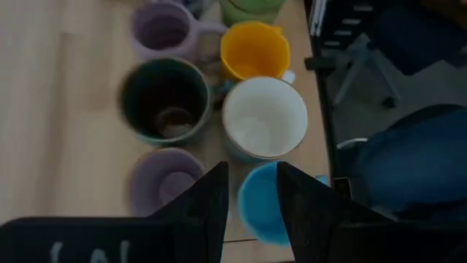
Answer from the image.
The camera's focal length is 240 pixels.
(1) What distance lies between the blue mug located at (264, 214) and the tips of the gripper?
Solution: Around 171 mm.
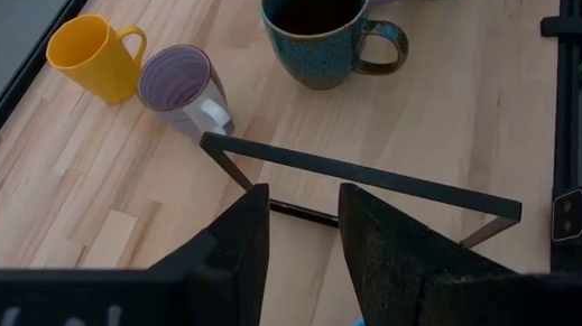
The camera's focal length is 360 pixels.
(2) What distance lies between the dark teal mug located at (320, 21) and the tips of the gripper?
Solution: Around 311 mm.
